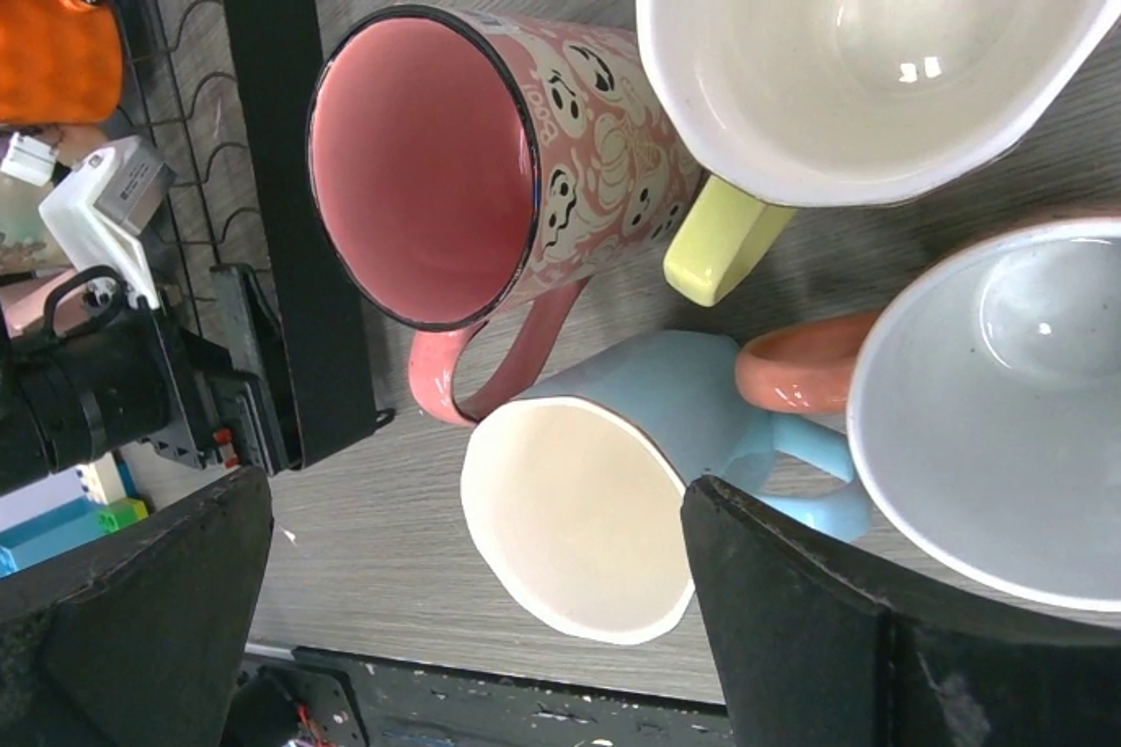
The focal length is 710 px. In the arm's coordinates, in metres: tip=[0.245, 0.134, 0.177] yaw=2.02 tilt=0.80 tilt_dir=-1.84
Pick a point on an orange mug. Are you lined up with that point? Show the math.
Orange mug: pixel (793, 371)
Going straight down, the gripper lands at: (628, 390)
Error right in the image ~ 0.040 m
Error up in the image ~ 0.010 m
Image right, in the arm's axes = (cos(yaw), sin(yaw)) = (cos(2.02), sin(2.02)) = (-0.434, 0.901)
Image up, in the arm's axes = (-sin(yaw), cos(yaw)) = (-0.901, -0.434)
Move = error right * image right + error up * image up = 0.040 * (-0.434, 0.901) + 0.010 * (-0.901, -0.434) = (-0.026, 0.032) m
Target = tip + move = (0.245, 0.134) + (-0.026, 0.032) = (0.219, 0.166) m
Distance to move = sqrt((-0.026)**2 + 0.032**2) = 0.041 m
Lined up (within 0.02 m)? 0.041 >= 0.02, so no
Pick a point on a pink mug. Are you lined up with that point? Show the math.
Pink mug: pixel (505, 170)
Going straight down, the gripper lands at: (628, 390)
Error right in the image ~ -0.088 m
Error up in the image ~ 0.052 m
Image right, in the arm's axes = (cos(yaw), sin(yaw)) = (cos(2.02), sin(2.02)) = (-0.434, 0.901)
Image up, in the arm's axes = (-sin(yaw), cos(yaw)) = (-0.901, -0.434)
Move = error right * image right + error up * image up = -0.088 * (-0.434, 0.901) + 0.052 * (-0.901, -0.434) = (-0.009, -0.102) m
Target = tip + move = (0.245, 0.134) + (-0.009, -0.102) = (0.236, 0.032) m
Distance to move = sqrt((-0.009)**2 + (-0.102)**2) = 0.102 m
Lined up (within 0.02 m)? 0.102 >= 0.02, so no
